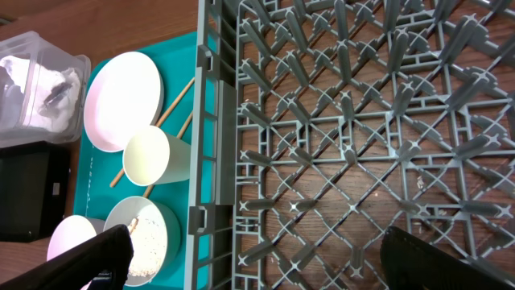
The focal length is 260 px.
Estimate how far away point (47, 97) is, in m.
0.501
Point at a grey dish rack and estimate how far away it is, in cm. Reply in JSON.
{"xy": [228, 220], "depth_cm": 35.1}
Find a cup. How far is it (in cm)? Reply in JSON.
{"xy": [156, 152], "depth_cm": 33.0}
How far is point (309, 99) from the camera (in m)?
0.349
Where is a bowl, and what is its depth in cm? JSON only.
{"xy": [125, 93], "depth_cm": 48.6}
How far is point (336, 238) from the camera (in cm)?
30.6
